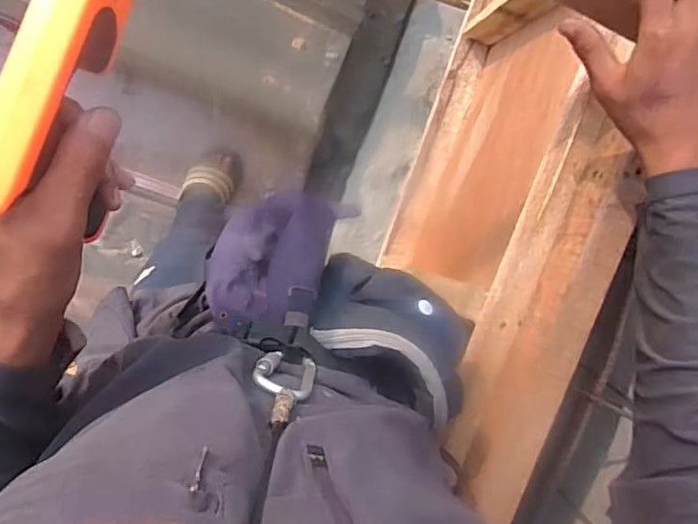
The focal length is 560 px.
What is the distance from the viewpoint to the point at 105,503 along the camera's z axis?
19.9 centimetres

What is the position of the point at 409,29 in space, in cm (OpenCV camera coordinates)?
(14.7, -57.0, 139.0)

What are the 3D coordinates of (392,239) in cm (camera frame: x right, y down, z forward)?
(8.3, -4.3, 109.6)

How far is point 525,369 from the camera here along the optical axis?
543 mm

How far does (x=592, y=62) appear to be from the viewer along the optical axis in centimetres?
44.6

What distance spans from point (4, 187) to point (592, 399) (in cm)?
57.4

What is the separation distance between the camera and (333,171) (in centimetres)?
154.9

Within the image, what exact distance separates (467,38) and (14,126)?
95.9 centimetres

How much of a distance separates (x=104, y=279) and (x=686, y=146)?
1.253m

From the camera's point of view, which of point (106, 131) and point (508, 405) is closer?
point (106, 131)

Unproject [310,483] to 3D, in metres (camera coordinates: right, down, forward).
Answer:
(-0.018, 0.103, 0.260)

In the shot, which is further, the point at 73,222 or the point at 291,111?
the point at 291,111

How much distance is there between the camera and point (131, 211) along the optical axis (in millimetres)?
1318

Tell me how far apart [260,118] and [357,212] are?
12.83 inches

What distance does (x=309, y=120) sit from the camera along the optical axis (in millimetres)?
1276

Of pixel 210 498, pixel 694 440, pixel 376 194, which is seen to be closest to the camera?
pixel 210 498

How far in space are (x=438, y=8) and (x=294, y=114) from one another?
45.6cm

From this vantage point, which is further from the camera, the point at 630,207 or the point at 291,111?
the point at 291,111

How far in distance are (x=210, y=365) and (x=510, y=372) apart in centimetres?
32.4

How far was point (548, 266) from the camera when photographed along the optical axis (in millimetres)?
568

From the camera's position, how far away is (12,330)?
0.269 metres

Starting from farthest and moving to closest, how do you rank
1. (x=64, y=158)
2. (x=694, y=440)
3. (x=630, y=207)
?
(x=630, y=207) → (x=694, y=440) → (x=64, y=158)

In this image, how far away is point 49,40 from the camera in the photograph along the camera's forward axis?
0.760 ft
